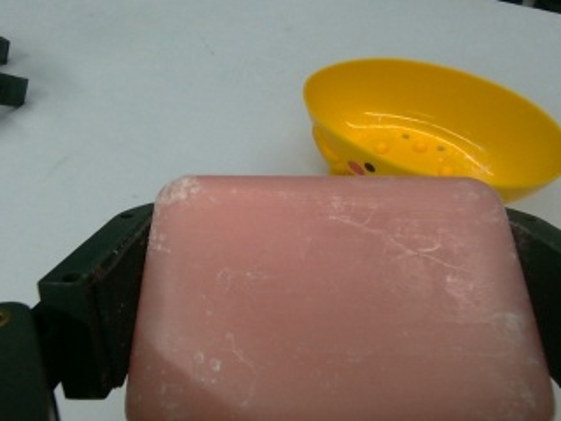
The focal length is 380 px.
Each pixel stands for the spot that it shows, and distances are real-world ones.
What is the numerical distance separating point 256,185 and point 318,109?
0.448 feet

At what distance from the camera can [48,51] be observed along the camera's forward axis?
0.357 meters

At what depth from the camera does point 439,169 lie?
0.199 metres

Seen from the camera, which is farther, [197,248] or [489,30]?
[489,30]

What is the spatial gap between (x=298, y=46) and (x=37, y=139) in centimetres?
21.5

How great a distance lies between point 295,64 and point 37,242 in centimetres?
22.1

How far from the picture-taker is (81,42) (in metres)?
0.359

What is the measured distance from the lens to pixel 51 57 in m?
0.350

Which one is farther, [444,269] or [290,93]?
[290,93]

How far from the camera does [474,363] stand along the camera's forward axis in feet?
0.201

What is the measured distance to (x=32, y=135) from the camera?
288 millimetres

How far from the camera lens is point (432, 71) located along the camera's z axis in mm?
198

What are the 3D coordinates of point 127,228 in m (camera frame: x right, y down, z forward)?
(-0.032, 0.004, 0.081)

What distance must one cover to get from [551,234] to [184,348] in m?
0.075

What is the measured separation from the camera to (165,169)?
0.253 metres

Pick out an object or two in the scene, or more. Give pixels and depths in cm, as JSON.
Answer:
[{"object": "dish", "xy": [435, 127], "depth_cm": 20.8}]

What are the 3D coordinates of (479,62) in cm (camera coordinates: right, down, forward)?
(15.1, -11.2, 28.4)

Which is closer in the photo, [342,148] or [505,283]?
[505,283]
